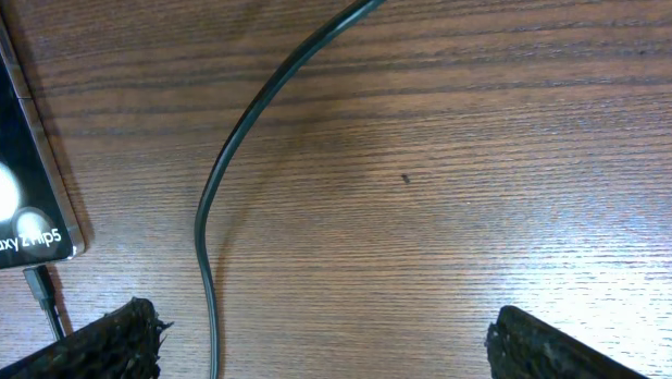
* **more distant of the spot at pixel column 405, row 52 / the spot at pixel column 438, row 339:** spot at pixel column 438, row 339
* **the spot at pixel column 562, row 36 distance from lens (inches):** 5
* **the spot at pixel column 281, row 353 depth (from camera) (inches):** 7
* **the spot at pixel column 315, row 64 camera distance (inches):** 6
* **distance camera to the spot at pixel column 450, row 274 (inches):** 6
